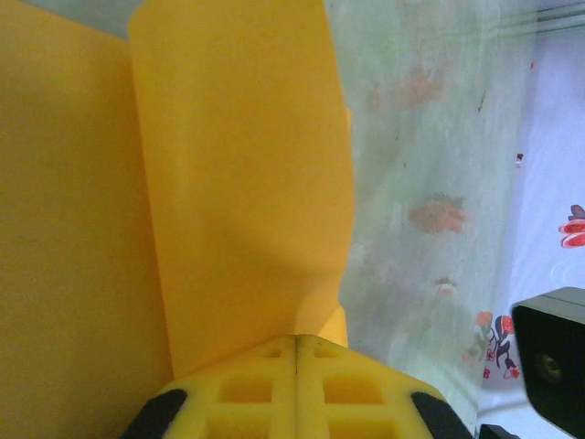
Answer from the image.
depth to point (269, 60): 3.0 inches
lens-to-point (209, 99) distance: 2.6 inches
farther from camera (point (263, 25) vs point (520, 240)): Point (520, 240)
